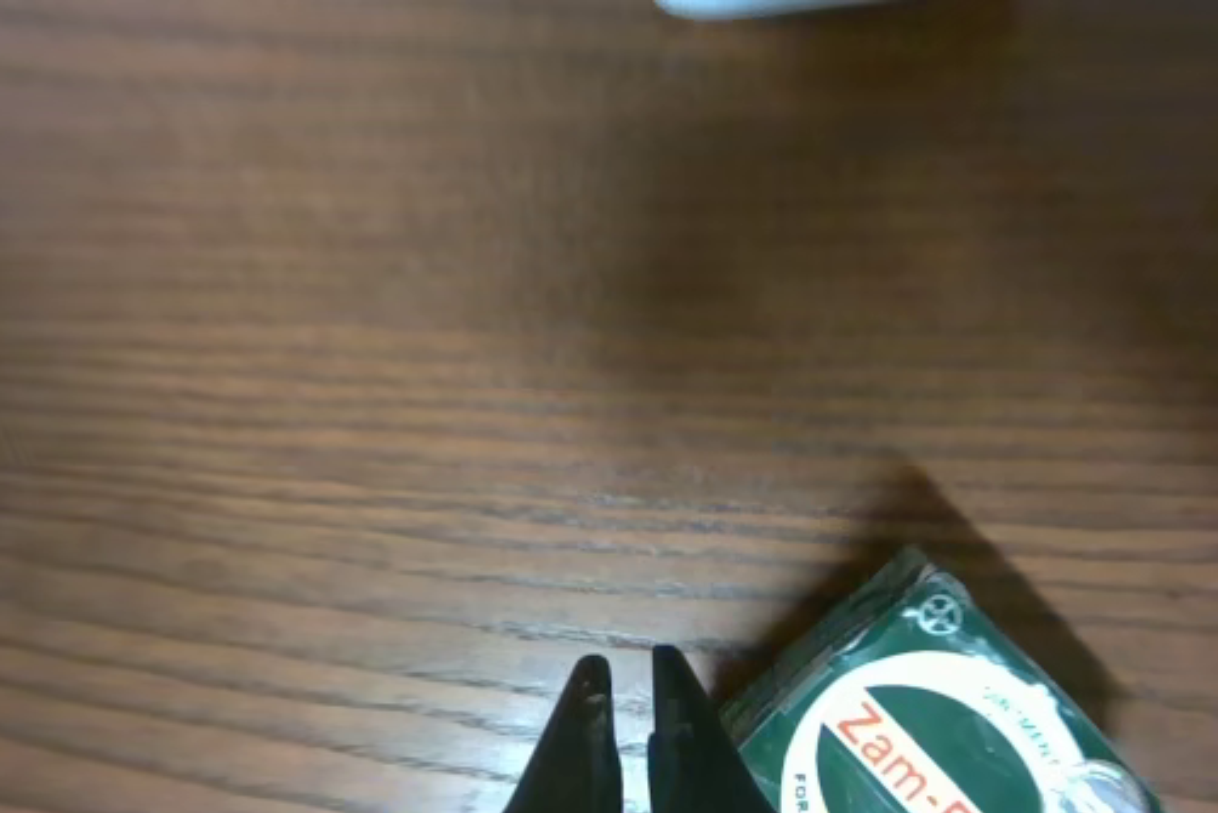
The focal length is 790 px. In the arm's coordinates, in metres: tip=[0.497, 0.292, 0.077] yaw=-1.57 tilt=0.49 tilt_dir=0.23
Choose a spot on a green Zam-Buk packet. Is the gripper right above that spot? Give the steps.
Green Zam-Buk packet: pixel (932, 763)
Where the gripper would land: (652, 608)
Offset right in the picture: about 0.052 m
Offset up in the picture: about -0.022 m
Picture right, in the arm's axes = (cos(yaw), sin(yaw)) = (cos(-1.57), sin(-1.57)) = (0.001, -1.000)
Picture up, in the arm's axes = (-sin(yaw), cos(yaw)) = (1.000, 0.001)
Move = offset right * picture right + offset up * picture up = 0.052 * (0.001, -1.000) + (-0.022) * (1.000, 0.001) = (-0.022, -0.052) m
Target = tip + move = (0.497, 0.292) + (-0.022, -0.052) = (0.475, 0.240) m
Length of the move = sqrt((-0.022)^2 + (-0.052)^2) = 0.056 m
Lined up (within 0.02 m)? 0.056 >= 0.02, so no
